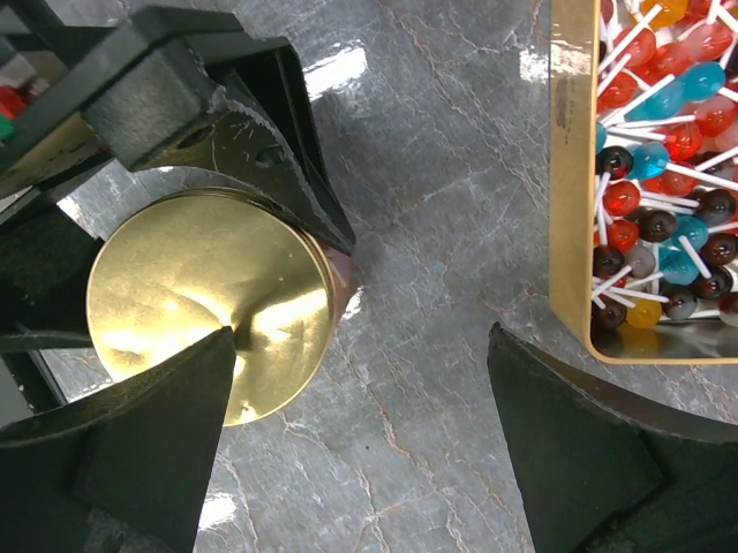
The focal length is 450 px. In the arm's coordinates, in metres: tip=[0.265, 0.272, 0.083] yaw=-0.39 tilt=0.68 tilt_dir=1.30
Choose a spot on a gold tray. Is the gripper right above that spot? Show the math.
Gold tray: pixel (569, 173)
Spot straight below the gripper: (376, 293)
Offset right in the picture ≈ 0.077 m
Offset up in the picture ≈ 0.055 m
Picture right, in the arm's axes = (cos(yaw), sin(yaw)) = (cos(-0.39), sin(-0.39)) = (0.925, -0.380)
Picture up, in the arm's axes = (-sin(yaw), cos(yaw)) = (0.380, 0.925)
Move = offset right * picture right + offset up * picture up = 0.077 * (0.925, -0.380) + 0.055 * (0.380, 0.925) = (0.092, 0.022) m
Target = tip + move = (0.265, 0.272) + (0.092, 0.022) = (0.357, 0.294) m
Distance to move = sqrt(0.092^2 + 0.022^2) = 0.095 m
Lined up (within 0.02 m)? 0.095 >= 0.02, so no
